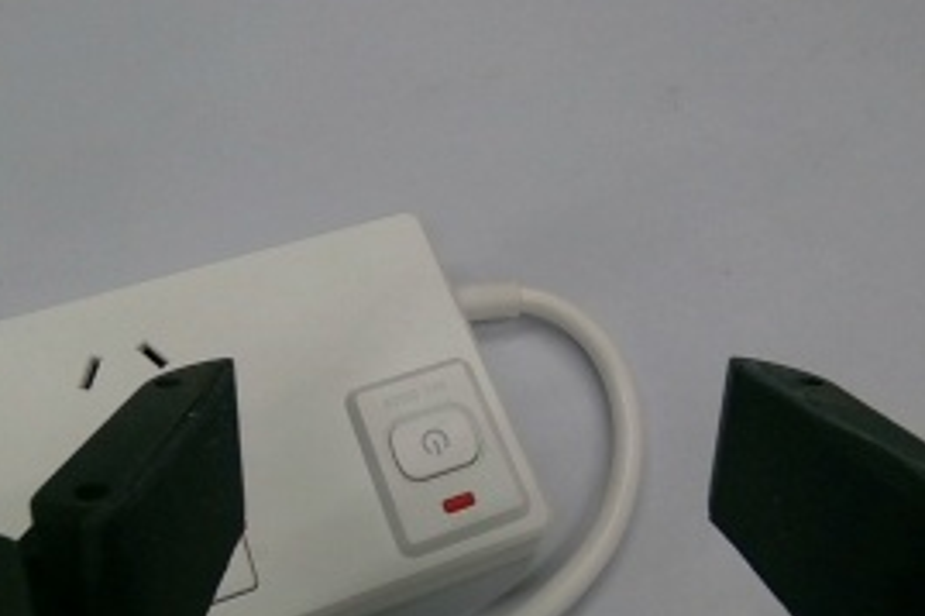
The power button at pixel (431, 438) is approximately 0.017 meters in width.
